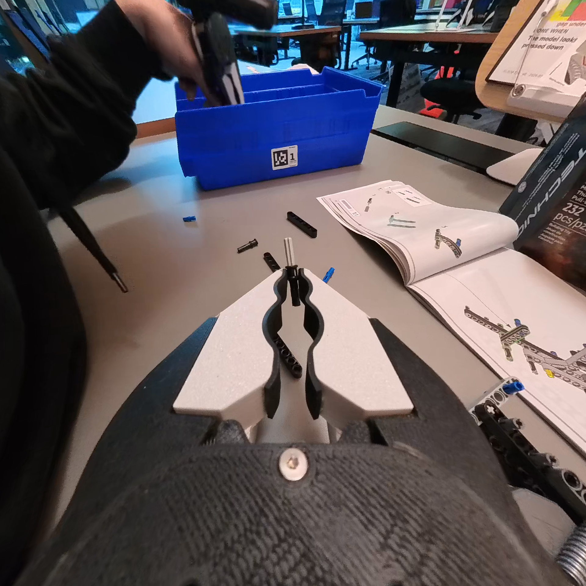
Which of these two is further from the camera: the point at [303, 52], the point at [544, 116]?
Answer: The point at [303, 52] lies farther out.
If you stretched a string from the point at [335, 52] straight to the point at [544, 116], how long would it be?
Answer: ~3.808 m
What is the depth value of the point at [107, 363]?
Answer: Maybe 0.192 m.
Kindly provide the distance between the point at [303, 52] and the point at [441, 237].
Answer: About 3.775 m apart.
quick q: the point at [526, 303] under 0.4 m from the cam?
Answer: Yes.
